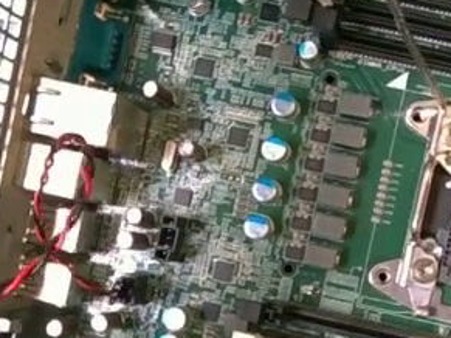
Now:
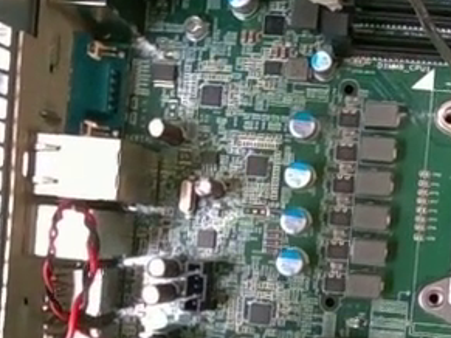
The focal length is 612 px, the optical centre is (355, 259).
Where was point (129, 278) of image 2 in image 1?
[106, 224]
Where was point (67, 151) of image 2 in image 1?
[66, 97]
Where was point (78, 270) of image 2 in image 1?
[61, 208]
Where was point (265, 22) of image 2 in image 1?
[262, 8]
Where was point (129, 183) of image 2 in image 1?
[118, 136]
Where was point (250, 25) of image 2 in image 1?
[248, 9]
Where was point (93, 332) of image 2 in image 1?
[68, 265]
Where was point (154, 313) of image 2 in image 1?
[125, 259]
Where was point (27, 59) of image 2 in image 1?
[40, 9]
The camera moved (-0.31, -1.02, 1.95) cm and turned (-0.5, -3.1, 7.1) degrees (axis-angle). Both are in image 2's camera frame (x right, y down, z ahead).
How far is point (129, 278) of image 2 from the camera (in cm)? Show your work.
Same point in image 1: (106, 224)
Lens distortion: small
Corrected for the turn = (106, 224) rotated by (0.5, 3.1, -7.1) degrees = (141, 248)
Parallax in y = 248 − 278 = -30 px
Pixels from centre = 248 − 259 = -11 px
Depth = (focal length × move down − pixels from centre × move ahead) / parallax = (612 × (-1.02) − (-11) × 1.95) / (-30) = (-624.24 − (-21.45)) / (-30) = -602.79 / (-30) = 20.1 cm
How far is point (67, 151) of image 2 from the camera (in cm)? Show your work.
Same point in image 1: (66, 97)
Lens distortion: small
Corrected for the turn = (66, 97) rotated by (0.5, 3.1, -7.1) degrees = (87, 129)
Parallax in y = 129 − 151 = -22 px
Pixels from centre = 129 − 259 = -130 px
Depth = (focal length × move down − pixels from centre × move ahead) / parallax = (612 × (-1.02) − (-130) × 1.95) / (-22) = (-624.24 − (-253.5)) / (-22) = -370.74 / (-22) = 16.9 cm
